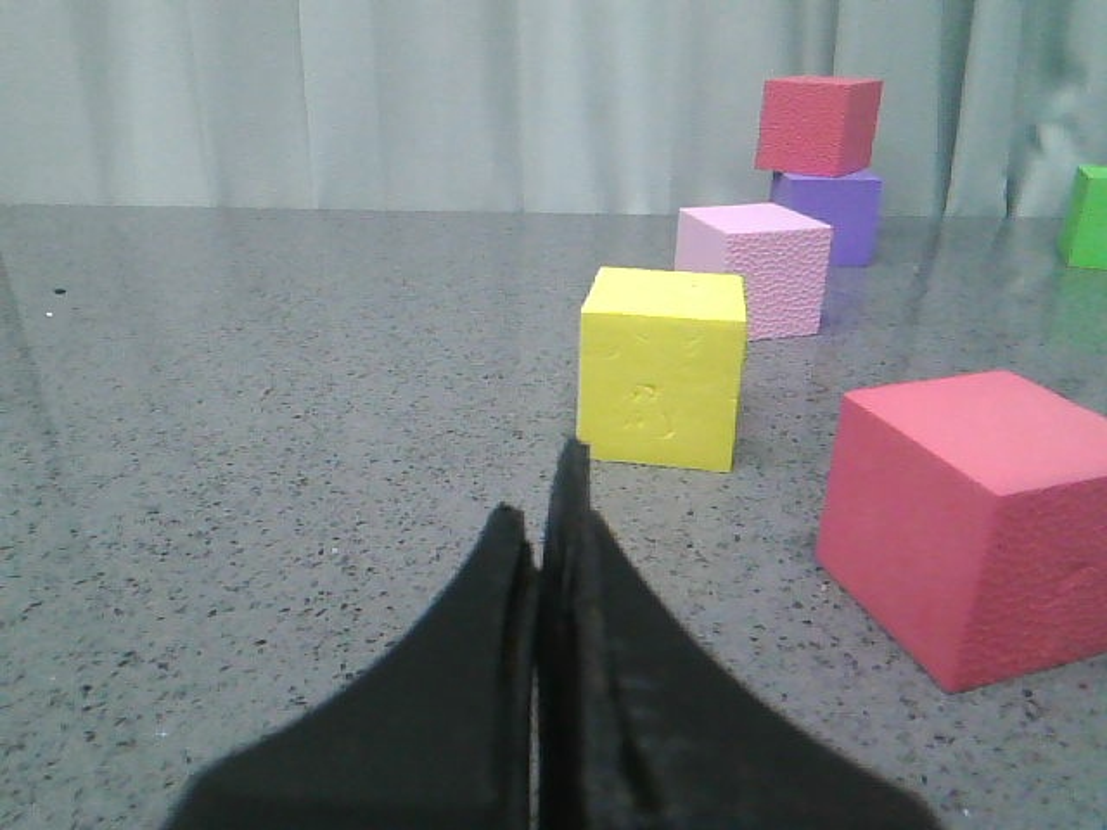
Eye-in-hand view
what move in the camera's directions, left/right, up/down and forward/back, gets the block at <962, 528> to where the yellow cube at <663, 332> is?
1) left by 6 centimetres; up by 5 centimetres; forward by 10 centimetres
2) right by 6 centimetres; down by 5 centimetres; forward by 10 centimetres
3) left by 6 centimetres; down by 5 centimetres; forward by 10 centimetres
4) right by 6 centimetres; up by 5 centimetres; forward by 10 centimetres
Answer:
1)
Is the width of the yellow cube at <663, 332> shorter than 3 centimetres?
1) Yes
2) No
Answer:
2)
